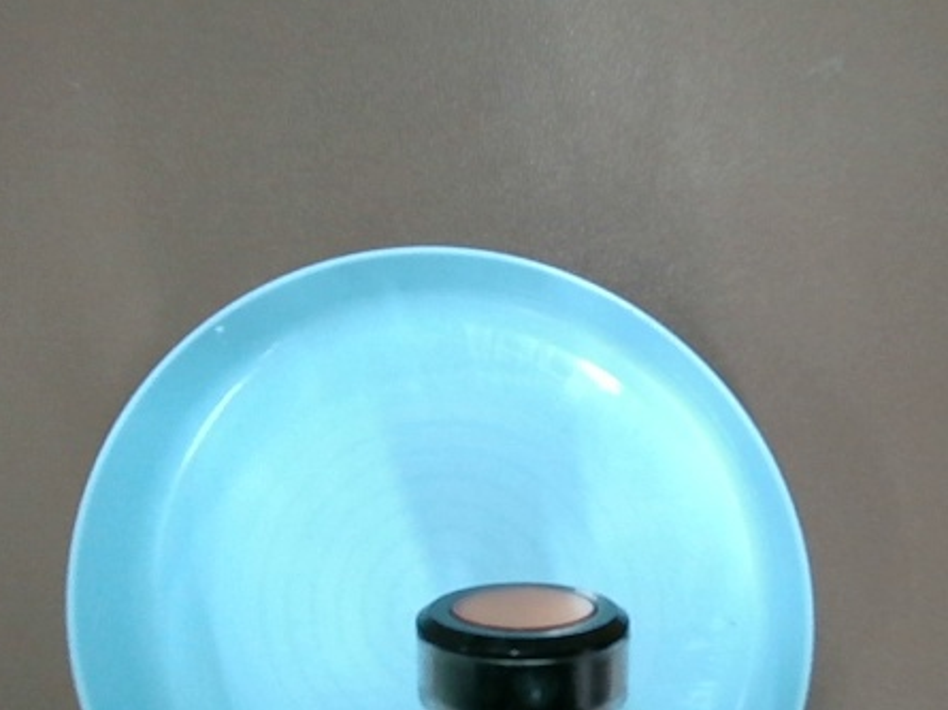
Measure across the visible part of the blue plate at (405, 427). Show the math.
Real size ≈ 18.1 cm
Opposite edges: (72, 562), (797, 524)
Size in pixels = sqrt((797 - 72)^2 + (562 - 524)^2) = 726 px
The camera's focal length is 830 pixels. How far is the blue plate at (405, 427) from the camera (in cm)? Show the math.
Distance from the camera = focal length * real size / size in pixels = 830 * 18.1 / 726 = 20.7 cm
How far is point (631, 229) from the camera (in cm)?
21.2
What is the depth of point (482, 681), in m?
0.130
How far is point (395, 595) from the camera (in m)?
0.218
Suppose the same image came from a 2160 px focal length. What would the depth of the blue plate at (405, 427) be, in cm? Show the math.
Distance from the camera = focal length * real size / size in pixels = 2160 * 18.1 / 726 = 53.9 cm
